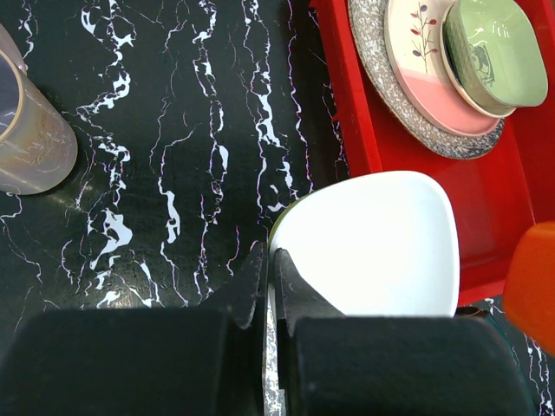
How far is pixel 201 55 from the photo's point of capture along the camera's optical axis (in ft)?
1.215

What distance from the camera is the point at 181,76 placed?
36.1 cm

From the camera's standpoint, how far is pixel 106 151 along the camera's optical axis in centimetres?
33.2

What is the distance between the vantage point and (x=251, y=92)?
37.9 centimetres

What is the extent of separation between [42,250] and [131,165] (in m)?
0.112

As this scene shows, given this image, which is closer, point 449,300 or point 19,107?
point 449,300

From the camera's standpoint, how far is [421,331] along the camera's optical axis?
0.108 ft

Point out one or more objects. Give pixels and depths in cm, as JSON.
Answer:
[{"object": "bin wall", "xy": [347, 104], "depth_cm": 34.8}, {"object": "plate", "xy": [373, 243], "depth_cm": 17.5}, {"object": "cup", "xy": [30, 130], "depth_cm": 22.8}]

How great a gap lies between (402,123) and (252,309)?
31.6 centimetres

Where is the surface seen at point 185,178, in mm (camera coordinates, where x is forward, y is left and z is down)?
(348, 96, -33)

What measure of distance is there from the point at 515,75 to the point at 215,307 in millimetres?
507

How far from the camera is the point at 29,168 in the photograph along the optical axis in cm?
25.4

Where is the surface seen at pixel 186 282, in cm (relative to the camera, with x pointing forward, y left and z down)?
(33.4, 9.2, 7.1)

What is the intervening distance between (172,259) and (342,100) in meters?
0.244

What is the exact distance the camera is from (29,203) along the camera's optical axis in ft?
1.013

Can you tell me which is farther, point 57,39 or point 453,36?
point 453,36

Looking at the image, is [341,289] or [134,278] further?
[134,278]

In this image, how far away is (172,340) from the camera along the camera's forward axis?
0.032m
